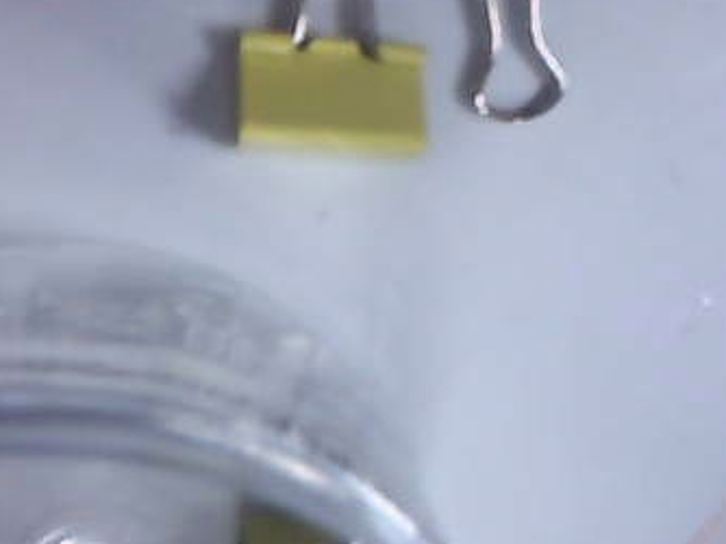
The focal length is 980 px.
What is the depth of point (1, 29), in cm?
12.8
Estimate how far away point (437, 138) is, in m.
0.146
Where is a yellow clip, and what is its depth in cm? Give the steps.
Pixel: (320, 94)
Endpoints: (241, 86), (421, 98)
Size in pixels = sqrt((421 - 241)**2 + (98 - 86)**2) = 180 px
True size ~ 2.4 cm
Depth = focal length * true size / size in pixels = 980 * 2.4 / 180 = 13.1 cm
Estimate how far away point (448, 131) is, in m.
0.146
